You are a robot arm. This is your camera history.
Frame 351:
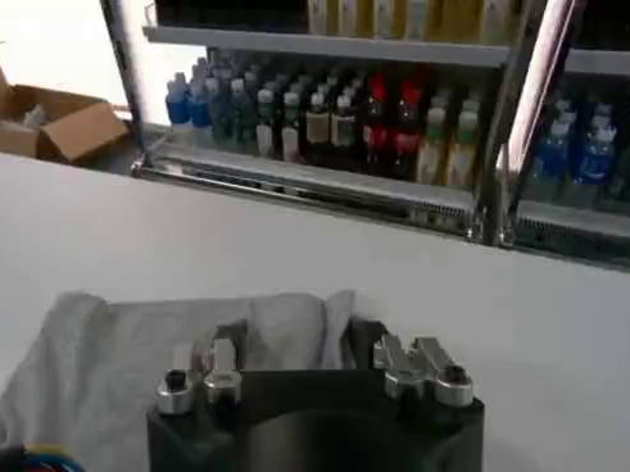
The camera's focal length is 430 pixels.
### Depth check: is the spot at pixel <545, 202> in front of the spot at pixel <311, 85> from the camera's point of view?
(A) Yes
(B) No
A

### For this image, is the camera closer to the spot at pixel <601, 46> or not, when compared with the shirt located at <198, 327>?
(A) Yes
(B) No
B

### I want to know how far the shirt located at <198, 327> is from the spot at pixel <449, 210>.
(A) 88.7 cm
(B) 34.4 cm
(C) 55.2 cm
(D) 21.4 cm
A

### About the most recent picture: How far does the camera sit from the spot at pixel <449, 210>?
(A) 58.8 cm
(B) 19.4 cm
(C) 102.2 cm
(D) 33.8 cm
C

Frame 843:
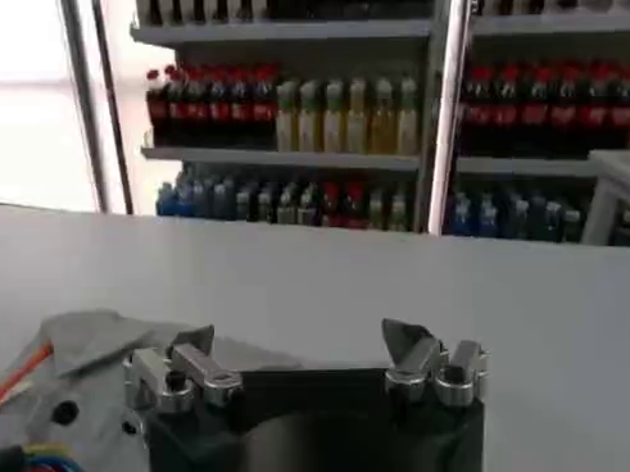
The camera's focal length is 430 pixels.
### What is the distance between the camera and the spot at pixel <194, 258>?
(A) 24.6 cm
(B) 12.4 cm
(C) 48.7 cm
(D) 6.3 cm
C

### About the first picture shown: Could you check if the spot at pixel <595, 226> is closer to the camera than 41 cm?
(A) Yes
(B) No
B

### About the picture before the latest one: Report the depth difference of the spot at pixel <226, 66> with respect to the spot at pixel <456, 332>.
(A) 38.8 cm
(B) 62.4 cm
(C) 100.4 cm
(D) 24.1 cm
C

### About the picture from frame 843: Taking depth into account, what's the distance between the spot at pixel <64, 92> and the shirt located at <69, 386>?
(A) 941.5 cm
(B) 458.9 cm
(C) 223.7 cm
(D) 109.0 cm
C

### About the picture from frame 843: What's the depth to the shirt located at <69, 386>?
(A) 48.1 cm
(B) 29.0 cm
B

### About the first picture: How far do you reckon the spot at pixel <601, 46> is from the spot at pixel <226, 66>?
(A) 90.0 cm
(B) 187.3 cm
A

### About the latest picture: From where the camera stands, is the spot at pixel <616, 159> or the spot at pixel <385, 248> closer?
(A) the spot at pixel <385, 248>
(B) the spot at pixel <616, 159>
A

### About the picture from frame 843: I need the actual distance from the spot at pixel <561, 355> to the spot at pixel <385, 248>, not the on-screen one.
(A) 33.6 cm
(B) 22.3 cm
B

